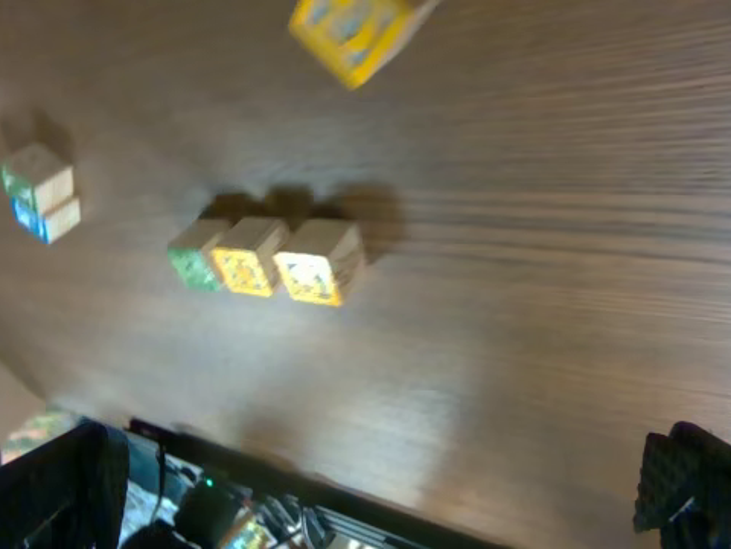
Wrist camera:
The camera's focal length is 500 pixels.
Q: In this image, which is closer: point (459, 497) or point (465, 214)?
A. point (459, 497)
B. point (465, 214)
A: B
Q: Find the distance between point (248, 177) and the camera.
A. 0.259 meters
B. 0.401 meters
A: A
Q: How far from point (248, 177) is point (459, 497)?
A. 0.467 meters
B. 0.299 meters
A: B
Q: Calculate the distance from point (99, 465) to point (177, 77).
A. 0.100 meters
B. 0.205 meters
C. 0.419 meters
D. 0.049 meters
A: B
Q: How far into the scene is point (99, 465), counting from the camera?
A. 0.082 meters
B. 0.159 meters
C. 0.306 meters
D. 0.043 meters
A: A
